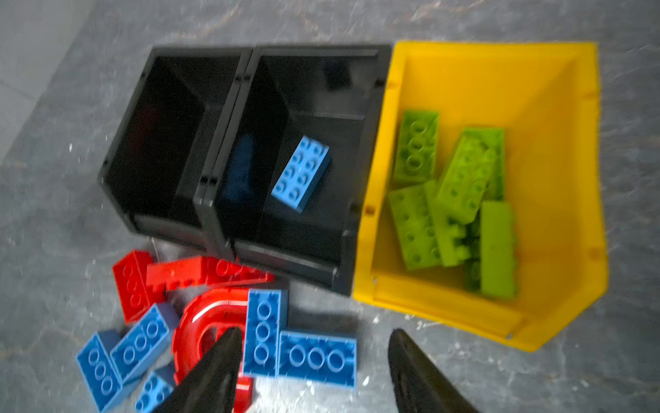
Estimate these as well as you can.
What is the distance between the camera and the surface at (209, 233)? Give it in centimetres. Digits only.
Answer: 19.4
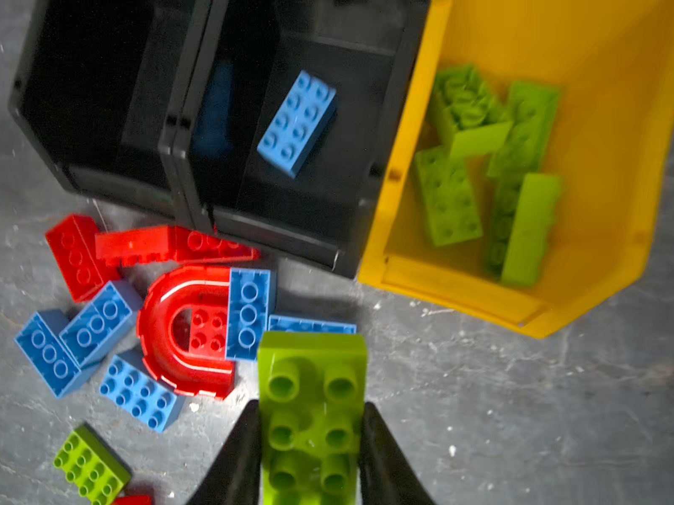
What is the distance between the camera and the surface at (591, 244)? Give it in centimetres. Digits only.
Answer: 16.1
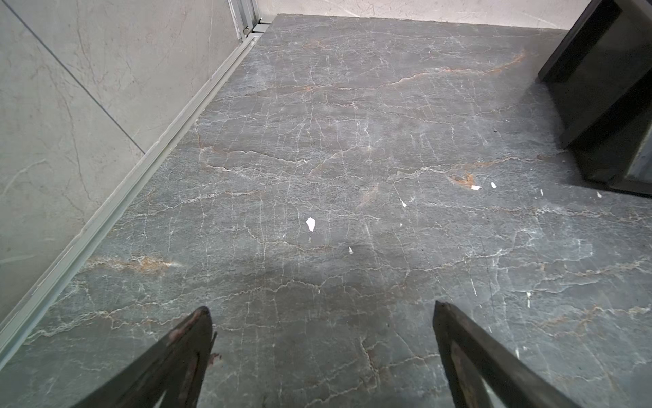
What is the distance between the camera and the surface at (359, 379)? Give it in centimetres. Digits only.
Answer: 12.0
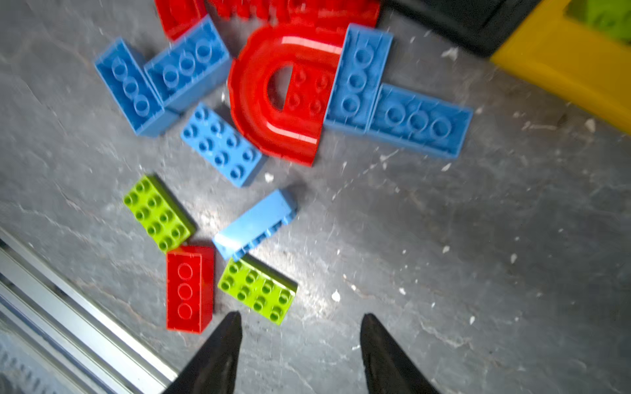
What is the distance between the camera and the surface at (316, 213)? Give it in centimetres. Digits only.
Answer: 18.8
